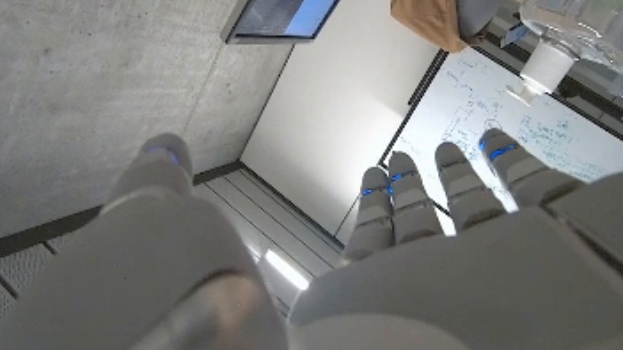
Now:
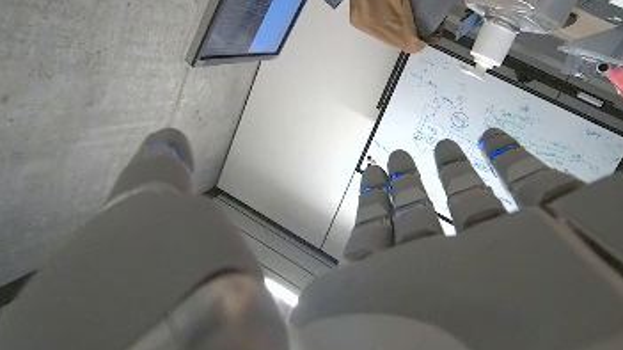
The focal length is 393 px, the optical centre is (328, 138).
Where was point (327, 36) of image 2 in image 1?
[365, 24]
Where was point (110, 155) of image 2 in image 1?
[141, 117]
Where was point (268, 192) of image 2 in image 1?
[289, 173]
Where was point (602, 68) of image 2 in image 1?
out of view
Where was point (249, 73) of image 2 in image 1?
[282, 53]
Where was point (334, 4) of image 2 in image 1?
out of view
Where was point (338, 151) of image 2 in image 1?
[362, 142]
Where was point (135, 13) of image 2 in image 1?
out of view
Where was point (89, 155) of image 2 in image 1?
[121, 115]
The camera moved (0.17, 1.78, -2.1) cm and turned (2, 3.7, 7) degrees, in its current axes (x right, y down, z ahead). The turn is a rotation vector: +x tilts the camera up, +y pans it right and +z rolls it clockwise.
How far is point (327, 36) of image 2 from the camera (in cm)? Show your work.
Match in image 1: (365, 24)
Lens distortion: small, but non-square pixels can throw off triangulation
Estimated depth ~ 257.3 cm
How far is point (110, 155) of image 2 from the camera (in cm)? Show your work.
Match in image 1: (141, 117)
Lens distortion: small
Corrected for the turn = (141, 117) rotated by (-2, -3.7, -7) degrees = (109, 156)
Shift in x = 109 - 110 = -1 px, too small to triangulate
Estimated depth ~ 176.0 cm
